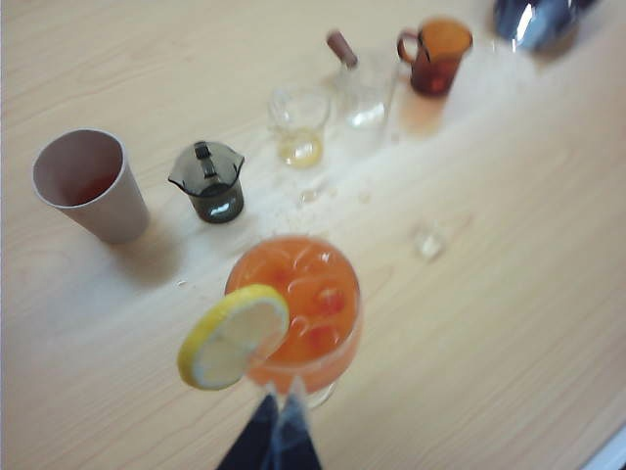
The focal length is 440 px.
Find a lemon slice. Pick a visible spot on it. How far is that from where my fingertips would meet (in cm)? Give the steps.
Where the fingertips would meet: at (277, 414), depth ≈ 9.5 cm
Lemon slice: at (246, 327), depth ≈ 18.9 cm
Forward = object depth − fingertip depth = 18.9 − 9.5 = 9.4 cm
Right of the fingertips ≈ -2.2 cm
Down from the fingertips ≈ 0.1 cm
Distance = √(forward² + right² + down²) = √(9.4² + (-2.2)² + 0.1²) = 9.7 cm
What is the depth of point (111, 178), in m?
0.41
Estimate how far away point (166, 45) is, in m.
0.54
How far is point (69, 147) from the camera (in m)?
0.38
